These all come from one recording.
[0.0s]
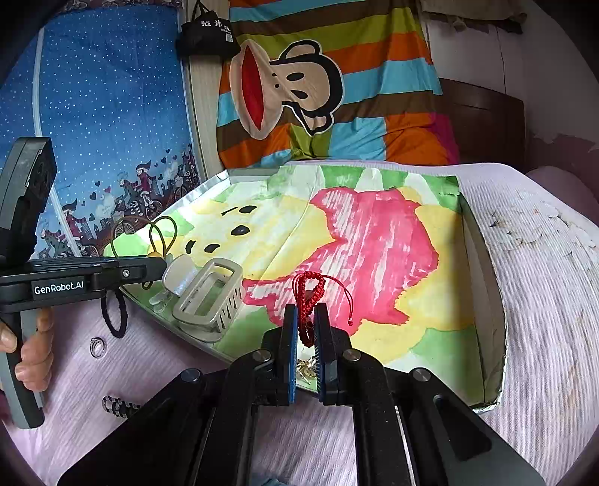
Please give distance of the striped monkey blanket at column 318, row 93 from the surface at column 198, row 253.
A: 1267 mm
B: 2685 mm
A: 1267 mm
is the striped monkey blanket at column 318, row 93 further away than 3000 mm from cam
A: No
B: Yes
A: No
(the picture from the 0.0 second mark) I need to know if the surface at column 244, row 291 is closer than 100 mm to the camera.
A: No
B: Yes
A: No
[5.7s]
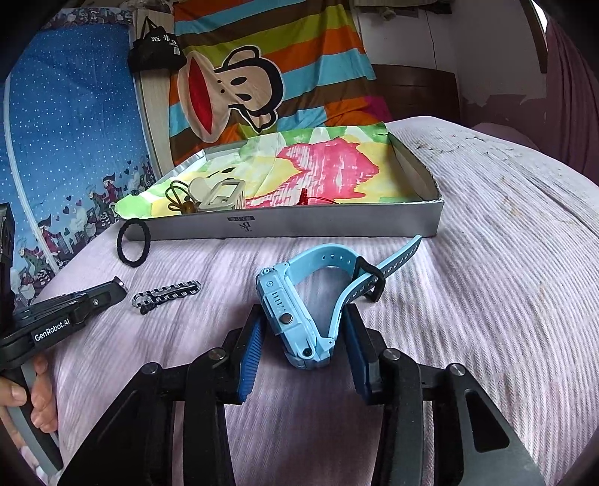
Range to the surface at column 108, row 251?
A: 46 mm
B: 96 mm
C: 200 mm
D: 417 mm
C: 200 mm
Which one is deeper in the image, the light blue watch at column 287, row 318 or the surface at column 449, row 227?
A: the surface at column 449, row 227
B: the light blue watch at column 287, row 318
A: the surface at column 449, row 227
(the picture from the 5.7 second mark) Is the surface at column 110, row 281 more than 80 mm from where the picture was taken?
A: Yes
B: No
A: Yes
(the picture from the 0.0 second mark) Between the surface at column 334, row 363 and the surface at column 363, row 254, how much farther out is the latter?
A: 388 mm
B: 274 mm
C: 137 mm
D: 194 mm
C: 137 mm
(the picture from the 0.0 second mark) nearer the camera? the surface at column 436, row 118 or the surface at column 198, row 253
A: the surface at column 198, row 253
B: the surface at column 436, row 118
A: the surface at column 198, row 253
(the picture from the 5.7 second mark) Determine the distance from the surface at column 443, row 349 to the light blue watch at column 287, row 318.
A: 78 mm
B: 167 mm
A: 78 mm
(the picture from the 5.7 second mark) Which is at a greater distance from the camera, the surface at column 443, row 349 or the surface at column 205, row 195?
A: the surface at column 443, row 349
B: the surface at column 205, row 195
B: the surface at column 205, row 195
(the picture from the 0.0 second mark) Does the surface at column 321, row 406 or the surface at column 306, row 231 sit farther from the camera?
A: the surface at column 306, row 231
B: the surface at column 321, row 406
A: the surface at column 306, row 231
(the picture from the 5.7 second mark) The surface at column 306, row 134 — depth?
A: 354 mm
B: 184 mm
A: 354 mm
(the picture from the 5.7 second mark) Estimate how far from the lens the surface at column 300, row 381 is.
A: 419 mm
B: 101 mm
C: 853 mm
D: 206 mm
B: 101 mm
